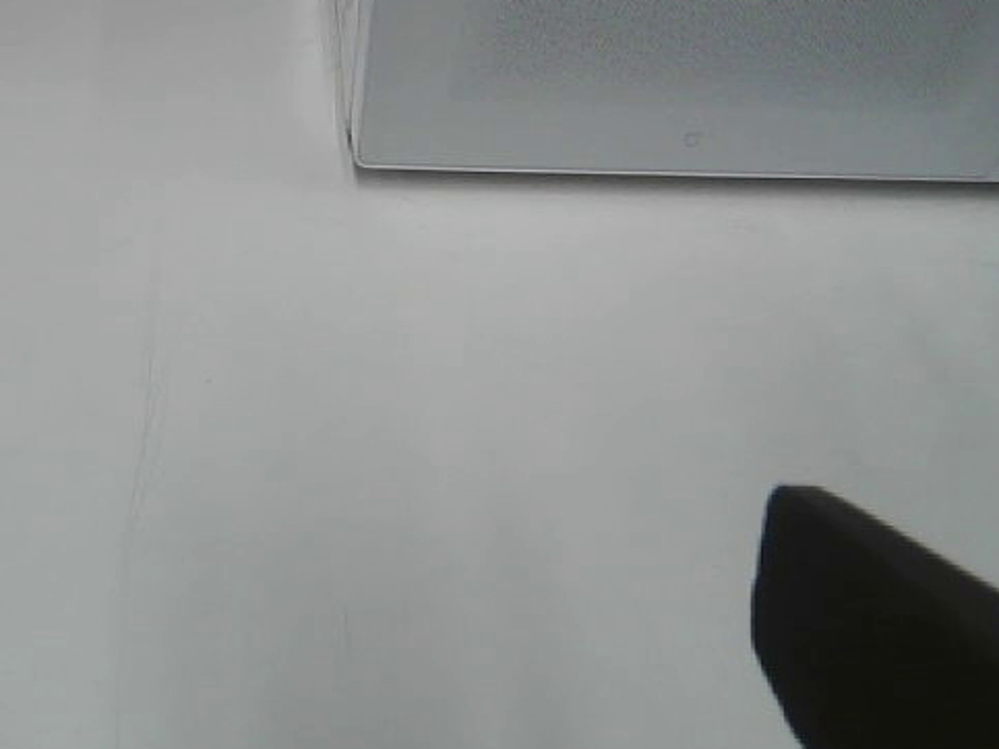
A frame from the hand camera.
**what sideways move puts the gripper in line with the microwave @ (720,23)? A rough figure will do. Tell me briefly.**
Best guess: 16 cm right.

**How far is the microwave displaced vertically from the end effector's aim, in the end effector frame? A rough figure will do. Answer in a sentence.**
Shift 3 cm up to line up.

**What's the forward offset of the microwave from the fingertips along the tool axis? A rough figure will do. Tell me briefly.**
37 cm or so.

